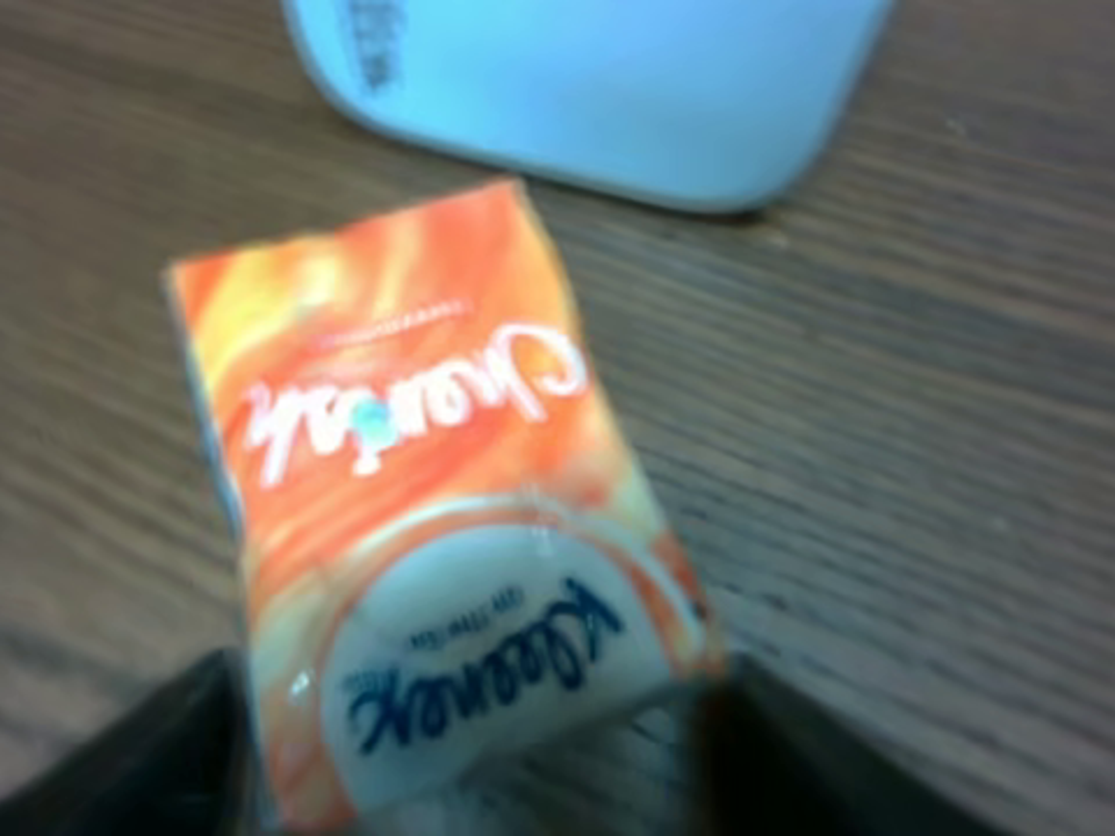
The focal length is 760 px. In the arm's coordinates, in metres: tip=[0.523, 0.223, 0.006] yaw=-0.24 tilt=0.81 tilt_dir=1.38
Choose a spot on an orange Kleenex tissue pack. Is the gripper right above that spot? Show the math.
Orange Kleenex tissue pack: pixel (475, 602)
Going straight down, the gripper lands at: (474, 691)
Offset right in the picture ≈ 0.001 m
Offset up in the picture ≈ 0.008 m
Picture right, in the arm's axes = (cos(yaw), sin(yaw)) = (cos(-0.24), sin(-0.24)) = (0.971, -0.238)
Picture up, in the arm's axes = (-sin(yaw), cos(yaw)) = (0.238, 0.971)
Move = offset right × picture right + offset up × picture up = 0.001 × (0.971, -0.238) + 0.008 × (0.238, 0.971) = (0.003, 0.008) m
Target = tip + move = (0.523, 0.223) + (0.003, 0.008) = (0.526, 0.231) m
Distance to move = √(0.003² + 0.008²) = 0.009 m
Lined up (within 0.02 m)? 0.009 < 0.02, so yes
